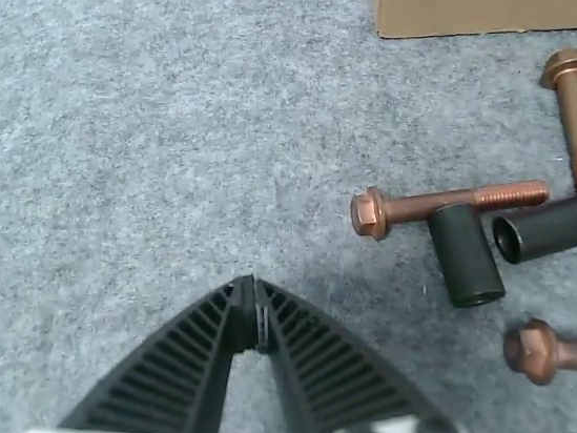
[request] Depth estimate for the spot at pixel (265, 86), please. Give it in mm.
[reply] Around 227 mm
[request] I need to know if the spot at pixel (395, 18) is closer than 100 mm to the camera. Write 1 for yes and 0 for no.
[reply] 0
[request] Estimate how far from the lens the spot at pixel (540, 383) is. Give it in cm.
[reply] Around 15.1 cm
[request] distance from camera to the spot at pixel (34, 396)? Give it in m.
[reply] Around 0.172 m
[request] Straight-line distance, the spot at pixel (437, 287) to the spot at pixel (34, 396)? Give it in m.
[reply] Around 0.152 m
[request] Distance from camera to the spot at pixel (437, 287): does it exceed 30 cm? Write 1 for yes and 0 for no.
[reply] 0
